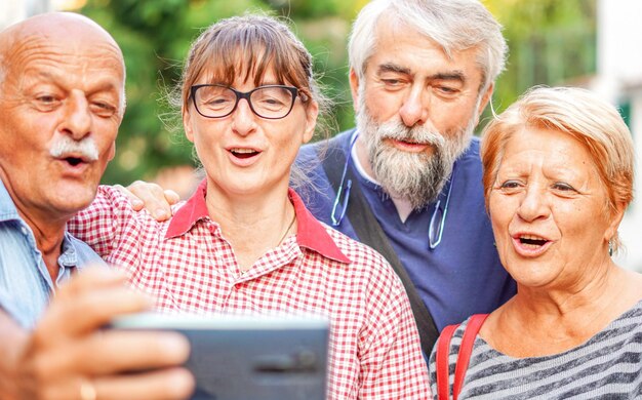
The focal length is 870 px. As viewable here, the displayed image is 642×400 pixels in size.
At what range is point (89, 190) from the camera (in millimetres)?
2453

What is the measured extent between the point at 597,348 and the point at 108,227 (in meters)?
1.73

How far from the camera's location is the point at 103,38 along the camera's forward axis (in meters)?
2.55

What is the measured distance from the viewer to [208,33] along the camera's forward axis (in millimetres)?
3012

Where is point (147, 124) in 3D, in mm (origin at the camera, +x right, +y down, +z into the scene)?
(-2899, -1257, 14438)

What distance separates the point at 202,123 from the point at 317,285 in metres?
0.67

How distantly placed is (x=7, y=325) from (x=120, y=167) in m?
14.7

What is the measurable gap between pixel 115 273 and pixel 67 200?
3.72ft

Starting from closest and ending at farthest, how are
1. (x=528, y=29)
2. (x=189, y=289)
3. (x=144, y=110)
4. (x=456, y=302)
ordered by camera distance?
1. (x=189, y=289)
2. (x=456, y=302)
3. (x=144, y=110)
4. (x=528, y=29)

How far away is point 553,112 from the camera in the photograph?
3.11 meters

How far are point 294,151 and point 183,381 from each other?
5.42ft

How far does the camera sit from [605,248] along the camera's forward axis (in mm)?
3201

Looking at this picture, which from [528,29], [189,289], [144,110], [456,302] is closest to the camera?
[189,289]

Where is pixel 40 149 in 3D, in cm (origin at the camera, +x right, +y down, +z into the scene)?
(-77, -14, 238)

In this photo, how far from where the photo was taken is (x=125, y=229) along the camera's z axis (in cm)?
298

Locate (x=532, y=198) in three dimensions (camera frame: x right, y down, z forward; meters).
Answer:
(0.74, -0.01, 3.04)

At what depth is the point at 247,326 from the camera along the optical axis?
1446 millimetres

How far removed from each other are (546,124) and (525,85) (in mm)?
30673

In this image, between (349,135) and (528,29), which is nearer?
(349,135)

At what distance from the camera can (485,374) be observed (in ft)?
10.1

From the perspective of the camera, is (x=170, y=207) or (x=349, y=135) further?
(x=349, y=135)

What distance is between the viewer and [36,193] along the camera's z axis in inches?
94.7

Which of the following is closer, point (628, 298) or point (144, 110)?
point (628, 298)
